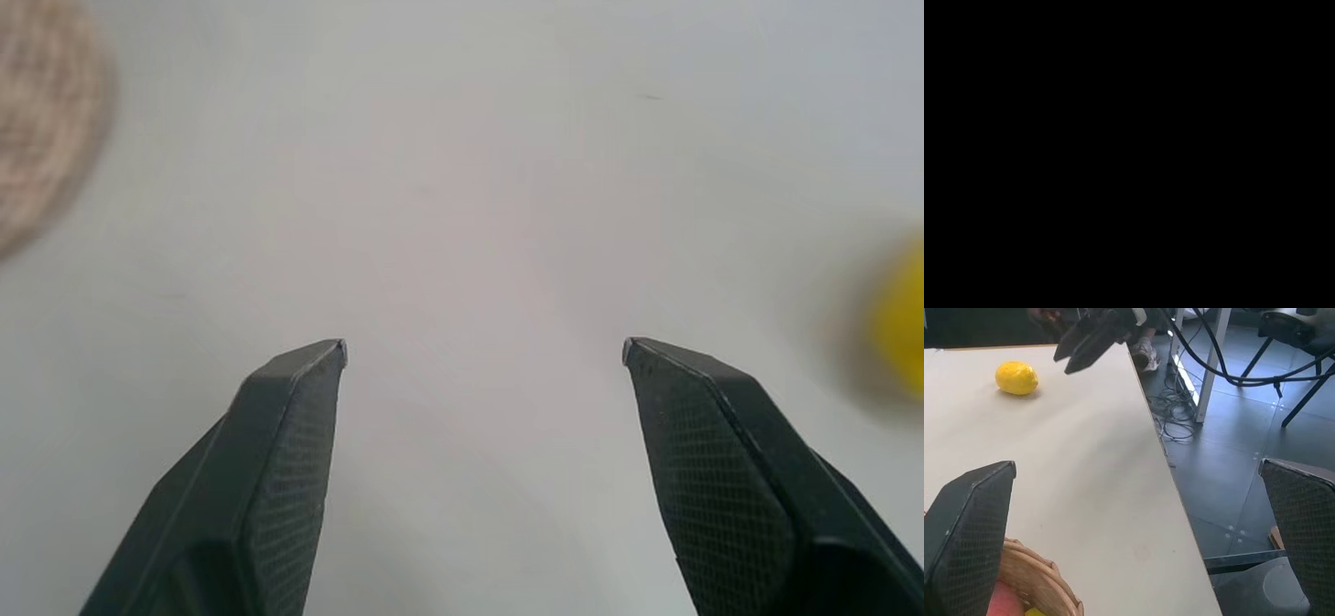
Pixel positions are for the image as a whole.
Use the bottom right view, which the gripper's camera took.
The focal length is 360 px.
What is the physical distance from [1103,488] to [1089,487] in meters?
0.016

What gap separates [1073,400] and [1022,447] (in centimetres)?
13.6

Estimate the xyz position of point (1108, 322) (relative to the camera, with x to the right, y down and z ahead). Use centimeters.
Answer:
(-2.2, -14.4, 36.7)

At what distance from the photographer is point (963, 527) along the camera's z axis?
64 mm

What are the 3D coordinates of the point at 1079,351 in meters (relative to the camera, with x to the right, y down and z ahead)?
(-0.053, -0.118, 0.376)

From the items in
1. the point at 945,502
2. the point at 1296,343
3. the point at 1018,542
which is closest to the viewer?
the point at 945,502

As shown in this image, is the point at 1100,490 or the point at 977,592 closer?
the point at 977,592

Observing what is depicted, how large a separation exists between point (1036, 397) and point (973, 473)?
0.518m

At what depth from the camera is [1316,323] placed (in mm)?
360

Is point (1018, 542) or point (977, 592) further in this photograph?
point (1018, 542)

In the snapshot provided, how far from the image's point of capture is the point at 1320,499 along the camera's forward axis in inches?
3.18

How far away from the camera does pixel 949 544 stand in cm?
5.9

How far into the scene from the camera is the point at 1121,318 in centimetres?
37.0

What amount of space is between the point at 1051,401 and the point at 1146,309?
0.249m

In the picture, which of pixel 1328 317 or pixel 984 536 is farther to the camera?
pixel 1328 317

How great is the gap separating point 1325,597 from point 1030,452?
16.86 inches

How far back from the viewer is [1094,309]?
0.369 meters

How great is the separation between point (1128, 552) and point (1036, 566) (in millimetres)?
134

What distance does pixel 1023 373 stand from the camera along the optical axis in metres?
0.550

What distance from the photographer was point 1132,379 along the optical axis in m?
0.638

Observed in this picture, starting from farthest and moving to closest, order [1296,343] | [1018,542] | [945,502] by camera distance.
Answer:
[1296,343]
[1018,542]
[945,502]

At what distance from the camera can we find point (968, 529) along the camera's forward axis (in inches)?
2.59

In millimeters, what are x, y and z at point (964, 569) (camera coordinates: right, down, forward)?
(-30, 20, 64)
